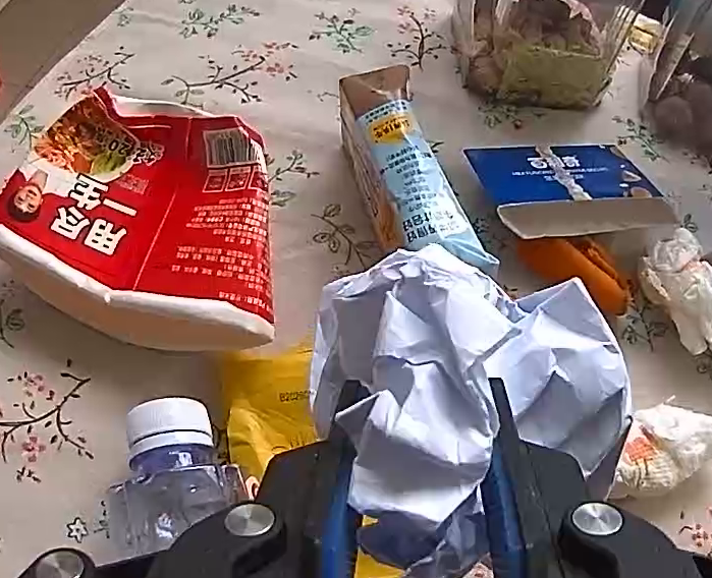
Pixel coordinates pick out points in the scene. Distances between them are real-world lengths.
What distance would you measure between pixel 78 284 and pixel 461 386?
186mm

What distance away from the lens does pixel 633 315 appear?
11.54 inches

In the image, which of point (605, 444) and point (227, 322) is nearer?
point (605, 444)

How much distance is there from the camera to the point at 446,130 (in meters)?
0.342

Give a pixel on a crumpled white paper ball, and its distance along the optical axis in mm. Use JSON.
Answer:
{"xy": [457, 329], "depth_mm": 114}

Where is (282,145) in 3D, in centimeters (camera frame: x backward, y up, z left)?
(-32.7, 7.6, 4.0)

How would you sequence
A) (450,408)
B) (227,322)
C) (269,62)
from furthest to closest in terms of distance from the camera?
(269,62)
(227,322)
(450,408)

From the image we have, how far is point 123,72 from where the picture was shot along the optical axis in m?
0.348

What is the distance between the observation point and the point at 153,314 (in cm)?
23.3

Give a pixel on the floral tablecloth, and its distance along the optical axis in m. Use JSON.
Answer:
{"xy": [190, 21], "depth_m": 0.377}

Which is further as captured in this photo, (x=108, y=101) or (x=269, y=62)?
(x=269, y=62)

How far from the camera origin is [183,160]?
0.260 metres

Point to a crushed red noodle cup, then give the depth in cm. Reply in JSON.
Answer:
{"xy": [139, 226], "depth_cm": 25.4}

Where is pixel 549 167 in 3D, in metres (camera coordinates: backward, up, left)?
(-0.302, 0.061, -0.097)

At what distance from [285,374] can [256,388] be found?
0.013m

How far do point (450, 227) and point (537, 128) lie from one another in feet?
0.477

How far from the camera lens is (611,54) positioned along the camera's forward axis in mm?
331

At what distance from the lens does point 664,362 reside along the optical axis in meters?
0.280

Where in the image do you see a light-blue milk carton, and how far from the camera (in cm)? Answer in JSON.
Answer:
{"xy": [406, 175], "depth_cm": 25.2}

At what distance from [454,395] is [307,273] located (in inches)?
7.31

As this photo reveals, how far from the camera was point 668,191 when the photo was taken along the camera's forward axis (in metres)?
0.333
